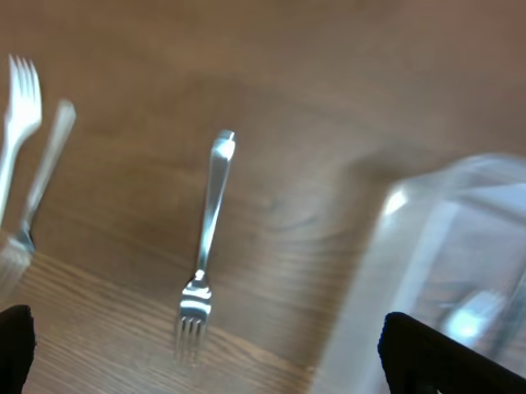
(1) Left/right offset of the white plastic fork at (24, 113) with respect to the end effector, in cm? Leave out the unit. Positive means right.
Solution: -16
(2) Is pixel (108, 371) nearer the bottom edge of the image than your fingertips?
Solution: yes
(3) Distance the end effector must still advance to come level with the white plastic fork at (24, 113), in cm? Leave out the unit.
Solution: 24
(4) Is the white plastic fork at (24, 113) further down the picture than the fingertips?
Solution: no
